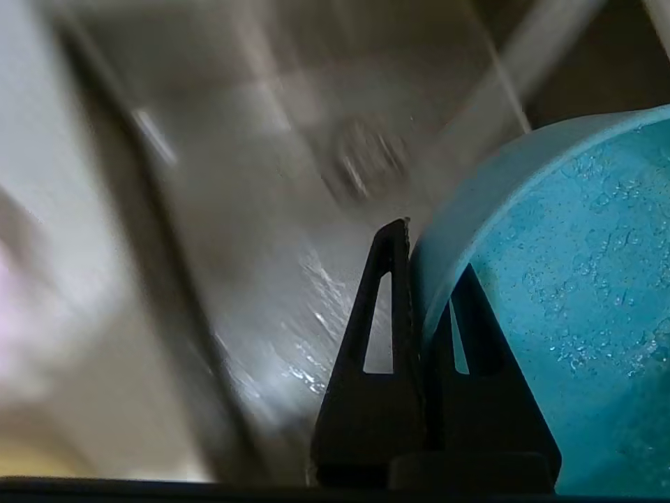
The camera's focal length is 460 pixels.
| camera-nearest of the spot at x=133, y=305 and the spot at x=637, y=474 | The spot at x=637, y=474 |
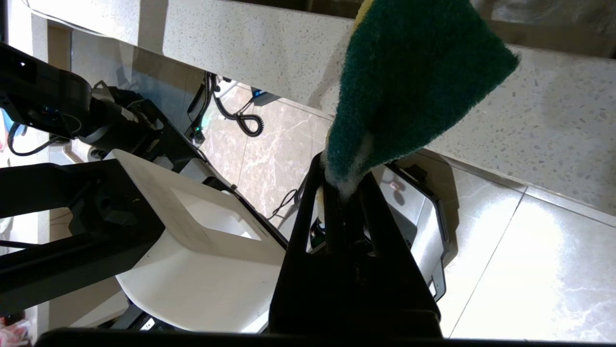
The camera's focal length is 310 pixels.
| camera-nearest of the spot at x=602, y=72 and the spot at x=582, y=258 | The spot at x=602, y=72 |
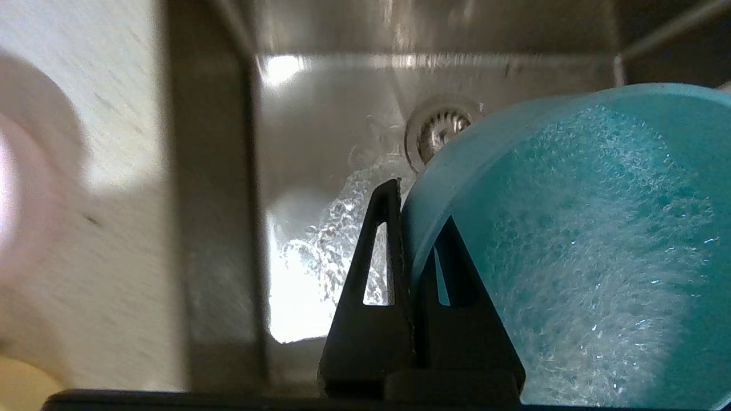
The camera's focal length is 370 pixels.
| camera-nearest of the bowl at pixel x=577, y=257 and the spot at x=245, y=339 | The bowl at pixel x=577, y=257 |
